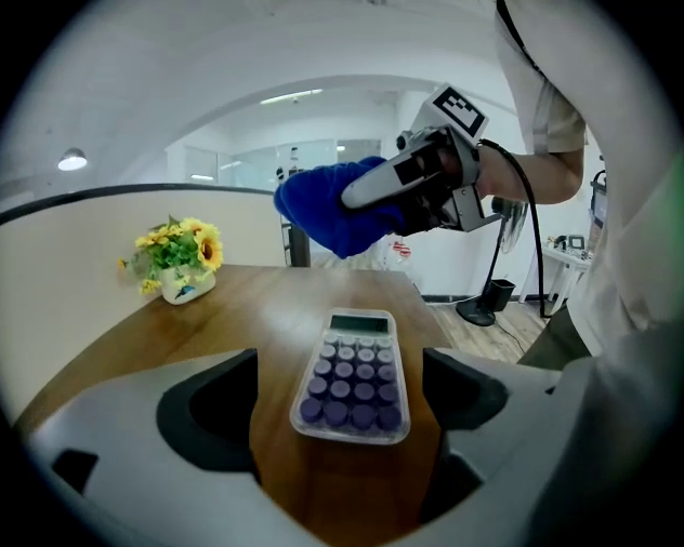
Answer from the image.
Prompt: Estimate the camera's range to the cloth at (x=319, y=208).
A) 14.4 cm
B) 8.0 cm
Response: A) 14.4 cm

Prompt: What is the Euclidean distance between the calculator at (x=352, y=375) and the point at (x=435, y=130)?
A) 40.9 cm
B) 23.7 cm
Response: B) 23.7 cm

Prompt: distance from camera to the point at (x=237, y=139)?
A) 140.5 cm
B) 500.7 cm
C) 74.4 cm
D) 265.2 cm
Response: D) 265.2 cm

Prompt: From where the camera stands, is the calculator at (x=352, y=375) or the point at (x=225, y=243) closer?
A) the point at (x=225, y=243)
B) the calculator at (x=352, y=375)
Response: B) the calculator at (x=352, y=375)

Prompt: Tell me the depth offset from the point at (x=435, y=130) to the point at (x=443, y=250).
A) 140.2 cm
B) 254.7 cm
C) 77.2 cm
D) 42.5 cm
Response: A) 140.2 cm

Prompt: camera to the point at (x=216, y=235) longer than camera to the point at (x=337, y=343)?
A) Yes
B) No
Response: A) Yes

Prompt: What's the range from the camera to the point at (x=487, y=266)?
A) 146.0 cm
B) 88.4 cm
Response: A) 146.0 cm

